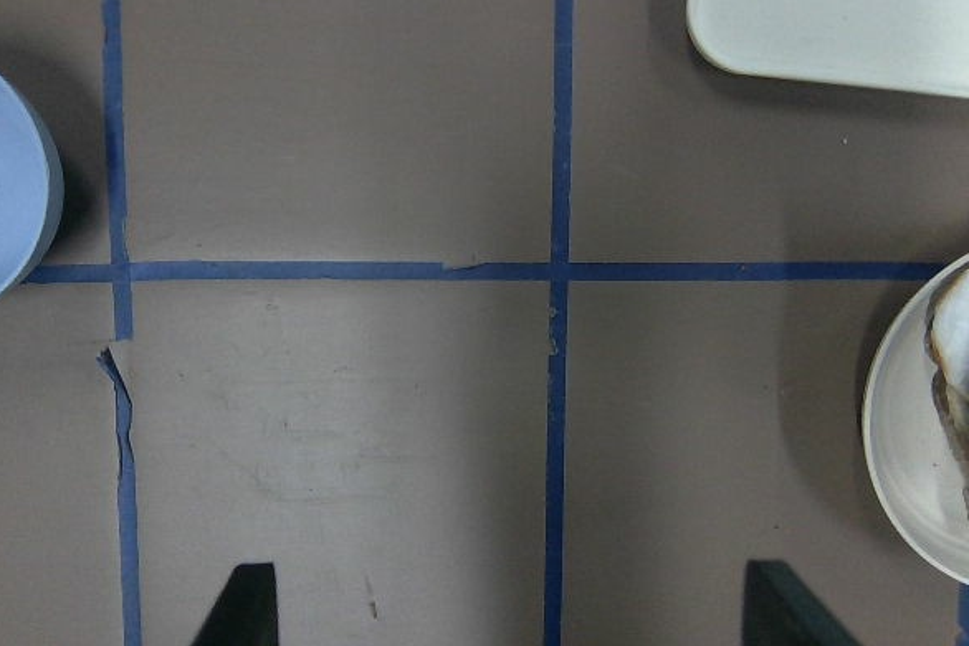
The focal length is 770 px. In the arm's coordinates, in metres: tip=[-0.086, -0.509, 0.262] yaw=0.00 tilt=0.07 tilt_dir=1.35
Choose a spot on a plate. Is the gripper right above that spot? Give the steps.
Plate: pixel (903, 418)
Spot straight below the gripper: (463, 389)
Error right in the image ≈ 0.242 m
Error up in the image ≈ -0.020 m
Image right, in the arm's axes = (cos(yaw), sin(yaw)) = (cos(0.00), sin(0.00)) = (1.000, 0.000)
Image up, in the arm's axes = (-sin(yaw), cos(yaw)) = (0.000, 1.000)
Move = error right × image right + error up × image up = 0.242 × (1.000, 0.000) + (-0.020) × (0.000, 1.000) = (0.242, -0.020) m
Target = tip + move = (-0.086, -0.509) + (0.242, -0.020) = (0.156, -0.529) m
Length of the move = √(0.242² + (-0.020)²) = 0.243 m
Lined up (within 0.02 m)? 0.243 ≥ 0.02, so no
